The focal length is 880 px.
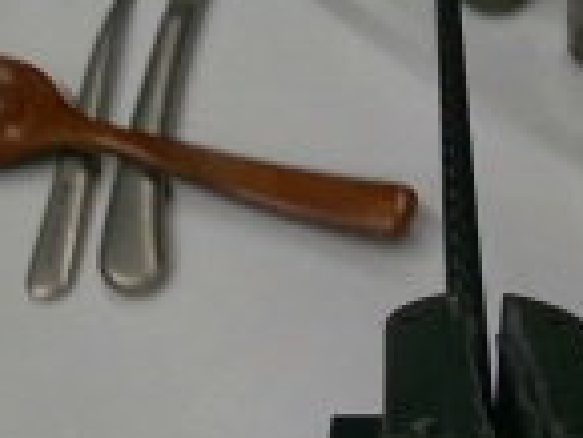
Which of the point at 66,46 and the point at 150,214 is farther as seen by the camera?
the point at 66,46

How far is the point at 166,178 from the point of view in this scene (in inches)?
10.23

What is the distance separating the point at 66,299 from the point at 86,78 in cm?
8.7

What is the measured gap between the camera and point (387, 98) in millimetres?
262

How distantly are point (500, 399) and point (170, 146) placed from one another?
0.575 feet

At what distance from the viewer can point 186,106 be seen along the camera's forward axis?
0.919ft

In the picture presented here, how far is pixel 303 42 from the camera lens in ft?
0.941

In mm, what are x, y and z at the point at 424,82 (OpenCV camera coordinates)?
(40, -40, 263)

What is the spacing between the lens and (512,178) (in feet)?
0.761

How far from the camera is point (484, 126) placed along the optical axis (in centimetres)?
24.7

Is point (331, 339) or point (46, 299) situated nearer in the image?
point (331, 339)

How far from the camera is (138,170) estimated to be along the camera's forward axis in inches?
10.22

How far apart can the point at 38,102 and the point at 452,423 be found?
0.225 meters

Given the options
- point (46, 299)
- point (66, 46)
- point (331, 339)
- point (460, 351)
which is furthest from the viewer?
point (66, 46)

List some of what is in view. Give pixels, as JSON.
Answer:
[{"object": "single textured black chopstick", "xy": [456, 78]}]

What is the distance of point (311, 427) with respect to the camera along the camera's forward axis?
198 millimetres

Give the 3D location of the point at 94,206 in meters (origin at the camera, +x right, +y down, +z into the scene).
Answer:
(-0.056, -0.003, 0.260)

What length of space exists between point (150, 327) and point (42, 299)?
0.114ft
